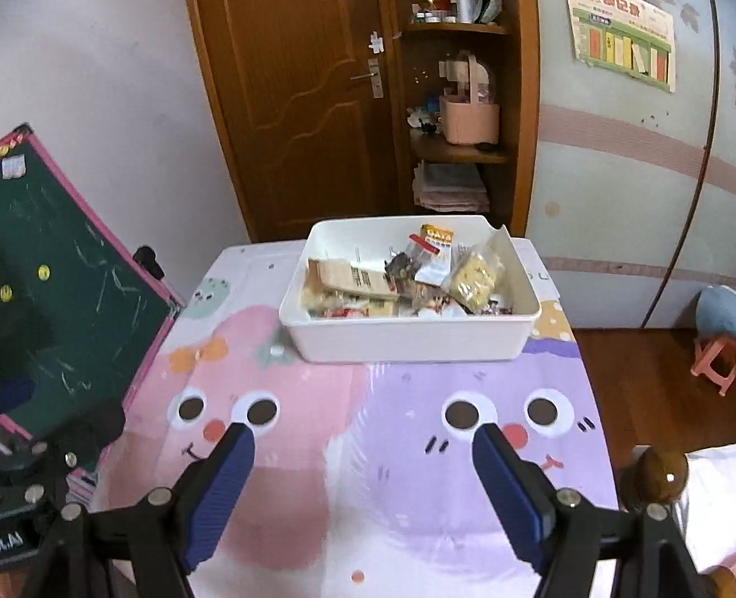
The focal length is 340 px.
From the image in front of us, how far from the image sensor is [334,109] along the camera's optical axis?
1.401 m

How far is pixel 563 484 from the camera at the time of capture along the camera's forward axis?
0.280m

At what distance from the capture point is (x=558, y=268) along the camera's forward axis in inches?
43.67

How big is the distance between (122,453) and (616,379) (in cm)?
155.5

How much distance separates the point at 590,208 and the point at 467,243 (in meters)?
0.708

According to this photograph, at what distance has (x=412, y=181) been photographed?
157.5 centimetres

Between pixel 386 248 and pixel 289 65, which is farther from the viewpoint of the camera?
pixel 289 65

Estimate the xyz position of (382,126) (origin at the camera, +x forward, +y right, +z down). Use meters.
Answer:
(1.437, 0.070, -0.807)

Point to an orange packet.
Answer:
[437,238]

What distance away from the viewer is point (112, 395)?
0.559 m

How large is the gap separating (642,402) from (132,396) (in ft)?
5.521

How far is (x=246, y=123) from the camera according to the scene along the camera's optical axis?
4.761ft

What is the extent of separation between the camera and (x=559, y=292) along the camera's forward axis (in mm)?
1177

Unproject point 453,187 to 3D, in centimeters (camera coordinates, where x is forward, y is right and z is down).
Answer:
(128.6, 34.0, -45.0)

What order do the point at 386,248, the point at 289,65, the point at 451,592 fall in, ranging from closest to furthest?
the point at 451,592 → the point at 386,248 → the point at 289,65

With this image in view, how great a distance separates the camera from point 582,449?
30.6cm

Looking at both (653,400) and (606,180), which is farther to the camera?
(653,400)

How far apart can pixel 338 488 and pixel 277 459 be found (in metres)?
0.081
